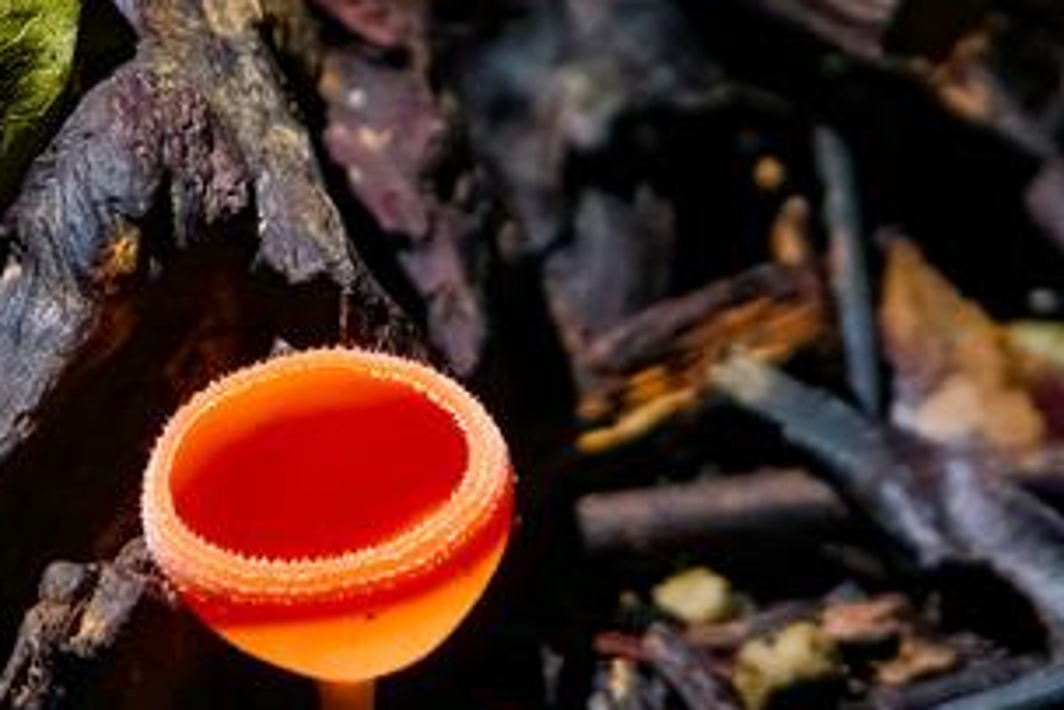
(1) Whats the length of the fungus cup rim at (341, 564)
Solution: around 2.3 cm
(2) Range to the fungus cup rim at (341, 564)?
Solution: around 19.9 cm
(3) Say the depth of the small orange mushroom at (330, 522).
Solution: around 22.6 cm
